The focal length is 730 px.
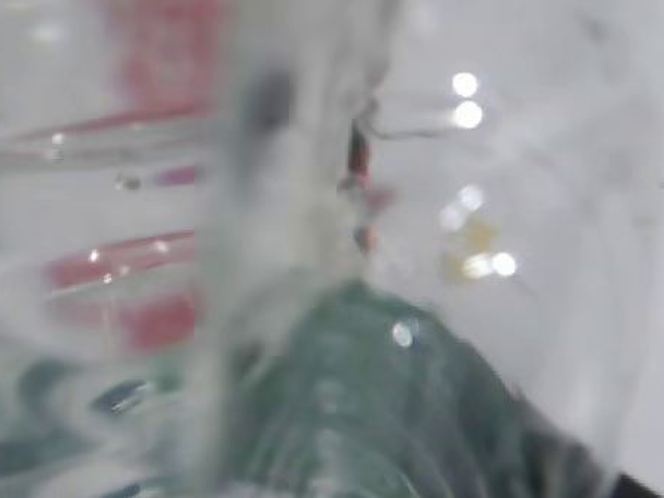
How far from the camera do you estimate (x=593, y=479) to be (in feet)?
0.271

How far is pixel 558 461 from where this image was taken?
0.087 meters

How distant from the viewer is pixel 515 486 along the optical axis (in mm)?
82

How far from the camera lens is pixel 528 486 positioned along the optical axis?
81 millimetres

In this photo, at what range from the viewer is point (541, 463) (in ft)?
0.280
